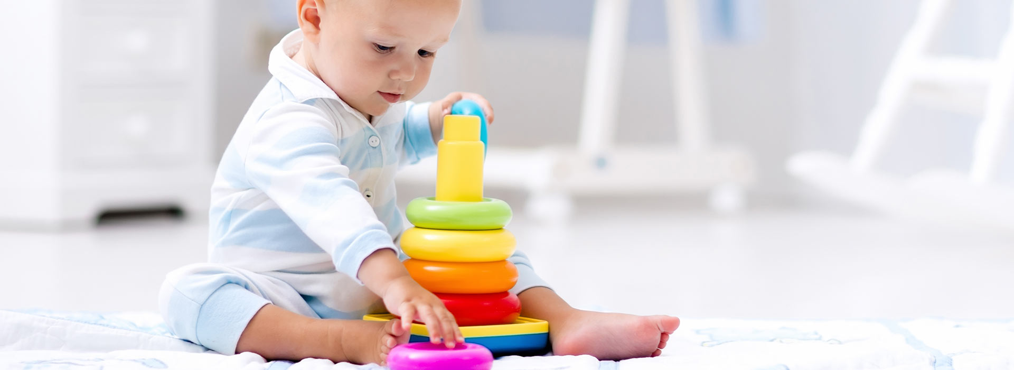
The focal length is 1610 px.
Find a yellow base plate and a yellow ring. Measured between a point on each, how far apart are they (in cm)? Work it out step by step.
Yellow base plate: pixel (479, 332), depth ≈ 141.0 cm
Yellow ring: pixel (458, 244), depth ≈ 140.9 cm
Difference in the image plane ≈ 7.8 cm
Depth difference = 141.0 - 140.9 = 0.1 cm
Distance = sqrt(difference in the image plane^2 + depth difference^2) = sqrt(7.8^2 + 0.1^2) = 7.8 cm
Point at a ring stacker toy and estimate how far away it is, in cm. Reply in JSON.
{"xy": [468, 244], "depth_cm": 140.9}
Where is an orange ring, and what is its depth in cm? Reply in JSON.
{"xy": [463, 276], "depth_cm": 141.6}
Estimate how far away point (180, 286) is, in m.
1.466
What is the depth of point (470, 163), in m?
1.461
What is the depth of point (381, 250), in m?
1.342
